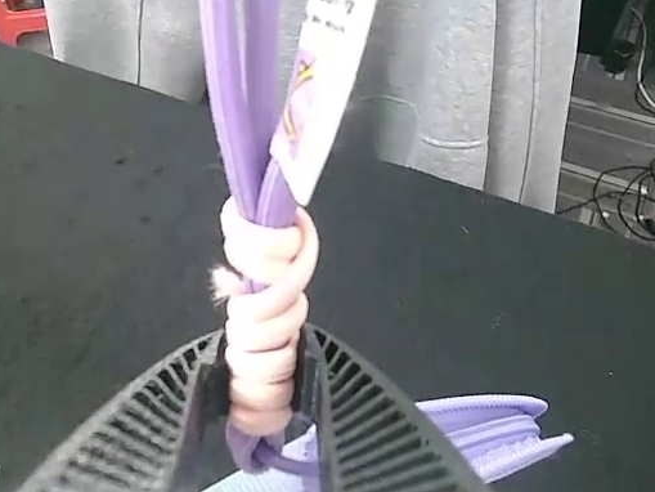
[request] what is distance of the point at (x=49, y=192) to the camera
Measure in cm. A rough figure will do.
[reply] Roughly 44 centimetres.
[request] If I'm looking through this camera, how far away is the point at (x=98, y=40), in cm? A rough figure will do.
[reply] Estimated at 54 centimetres.
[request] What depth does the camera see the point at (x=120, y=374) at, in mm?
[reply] The depth is 368 millimetres.
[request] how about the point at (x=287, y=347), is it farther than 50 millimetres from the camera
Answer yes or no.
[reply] Yes.
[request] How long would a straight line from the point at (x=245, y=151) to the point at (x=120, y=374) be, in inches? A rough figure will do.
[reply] The distance is about 12 inches.
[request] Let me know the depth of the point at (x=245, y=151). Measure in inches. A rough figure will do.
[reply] Around 4 inches.
